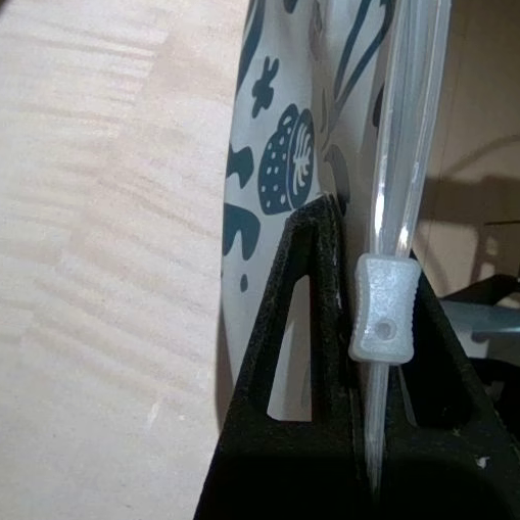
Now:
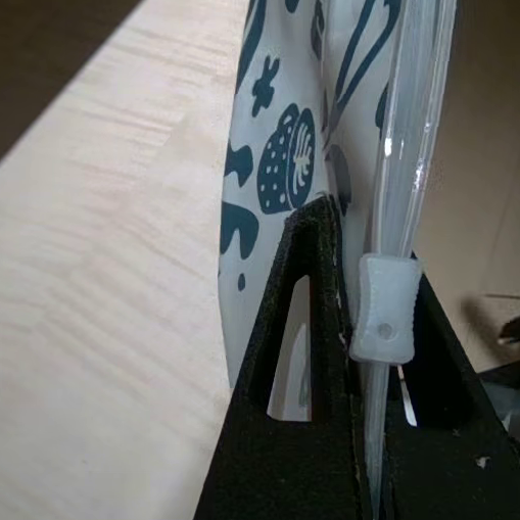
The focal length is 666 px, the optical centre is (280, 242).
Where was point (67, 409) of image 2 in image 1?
[91, 436]
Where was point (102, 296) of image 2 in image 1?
[107, 281]
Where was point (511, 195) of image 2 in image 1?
[452, 104]
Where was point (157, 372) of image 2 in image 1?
[198, 371]
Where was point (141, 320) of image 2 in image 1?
[164, 306]
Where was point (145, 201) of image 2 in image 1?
[139, 151]
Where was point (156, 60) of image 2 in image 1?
out of view
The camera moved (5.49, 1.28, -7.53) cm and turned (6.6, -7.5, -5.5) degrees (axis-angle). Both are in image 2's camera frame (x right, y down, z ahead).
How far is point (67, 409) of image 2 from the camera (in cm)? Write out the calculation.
Match in image 1: (91, 436)
Lens distortion: small
Corrected for the turn = (91, 436) rotated by (-6.6, 7.5, 5.5) degrees = (155, 500)
Parallax in y = 500 - 409 = 91 px
Pixels from centre = 500 - 242 = 258 px
Depth = (focal length × move down - pixels from centre × move ahead) / parallax = (666 × 1.28 - 258 × (-7.53)) / 91 = (852.48 - (-1942.74)) / 91 = 2795.22 / 91 = 30.7 cm
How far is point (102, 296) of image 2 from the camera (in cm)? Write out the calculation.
Match in image 1: (107, 281)
Lens distortion: small
Corrected for the turn = (107, 281) rotated by (-6.6, 7.5, 5.5) degrees = (189, 344)
Parallax in x = 189 - 102 = 87 px
Pixels from centre = 189 - 280 = -91 px
Depth = (focal length × move right - pixels from centre × move ahead) / parallax = (666 × 5.49 - (-91) × (-7.53)) / 87 = (3656.34 - 685.23) / 87 = 2971.11 / 87 = 34.2 cm
